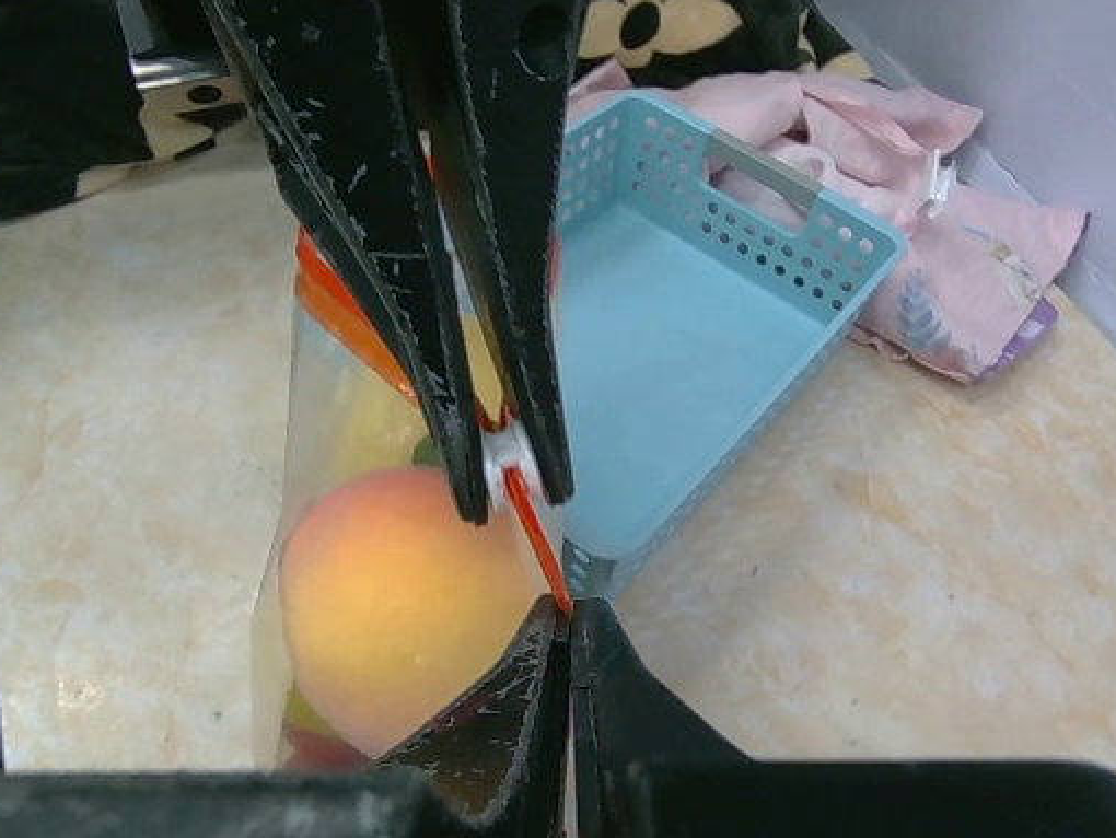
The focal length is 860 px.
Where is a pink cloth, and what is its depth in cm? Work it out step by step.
Position in the image: (979, 268)
Edges: (765, 74), (1021, 325)
Apparent size = sqrt((1021 - 765)**2 + (325 - 74)**2) = 359 px
Real size ~ 24.9 cm
Depth = focal length * real size / apparent size = 860 * 24.9 / 359 = 59.6 cm
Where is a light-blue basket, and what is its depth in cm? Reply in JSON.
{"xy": [701, 311], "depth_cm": 56.2}
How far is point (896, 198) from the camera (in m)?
0.568
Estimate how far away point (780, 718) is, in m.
0.419
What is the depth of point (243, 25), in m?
0.095
